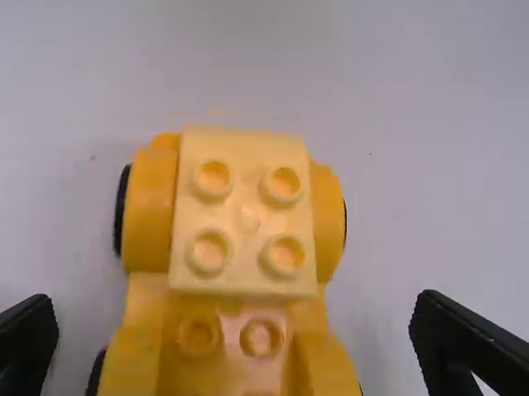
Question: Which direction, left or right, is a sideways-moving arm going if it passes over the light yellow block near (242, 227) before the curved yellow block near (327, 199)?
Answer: right

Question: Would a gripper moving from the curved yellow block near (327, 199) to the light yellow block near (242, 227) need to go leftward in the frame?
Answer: yes

